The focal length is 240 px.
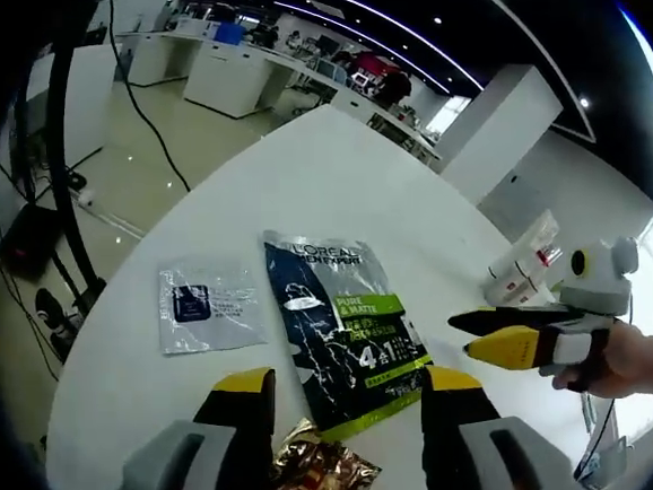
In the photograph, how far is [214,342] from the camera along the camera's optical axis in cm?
11.0

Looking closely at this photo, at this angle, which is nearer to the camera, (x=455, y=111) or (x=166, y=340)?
(x=166, y=340)

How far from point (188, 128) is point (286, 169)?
6.244 feet

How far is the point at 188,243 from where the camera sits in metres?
0.14

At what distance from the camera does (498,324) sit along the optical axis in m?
0.17

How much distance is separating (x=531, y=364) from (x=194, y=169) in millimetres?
1602

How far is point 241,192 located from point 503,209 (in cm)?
347.0

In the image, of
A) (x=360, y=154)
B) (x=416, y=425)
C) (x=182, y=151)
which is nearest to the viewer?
(x=416, y=425)

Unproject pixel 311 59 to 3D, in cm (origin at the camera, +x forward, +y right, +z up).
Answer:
(358.5, -36.8, 360.6)

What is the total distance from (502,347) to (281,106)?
12.058 feet

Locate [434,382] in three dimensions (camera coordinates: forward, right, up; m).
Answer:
(0.081, 0.045, -0.058)

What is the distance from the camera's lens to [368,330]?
0.544 ft

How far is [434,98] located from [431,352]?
23.370ft

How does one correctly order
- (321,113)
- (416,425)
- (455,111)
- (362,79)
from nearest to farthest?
(416,425) < (321,113) < (362,79) < (455,111)

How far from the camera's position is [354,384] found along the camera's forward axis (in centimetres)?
13.1

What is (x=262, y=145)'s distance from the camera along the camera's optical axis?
29.1 cm

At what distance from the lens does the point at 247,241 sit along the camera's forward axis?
0.561 feet

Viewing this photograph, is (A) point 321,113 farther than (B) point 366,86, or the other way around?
(B) point 366,86

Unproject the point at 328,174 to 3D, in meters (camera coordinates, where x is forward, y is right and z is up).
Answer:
(0.322, 0.001, 0.098)

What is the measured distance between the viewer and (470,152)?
84.42 inches

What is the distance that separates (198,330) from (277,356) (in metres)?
0.05

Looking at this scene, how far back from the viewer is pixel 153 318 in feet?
0.32

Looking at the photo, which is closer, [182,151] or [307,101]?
[182,151]
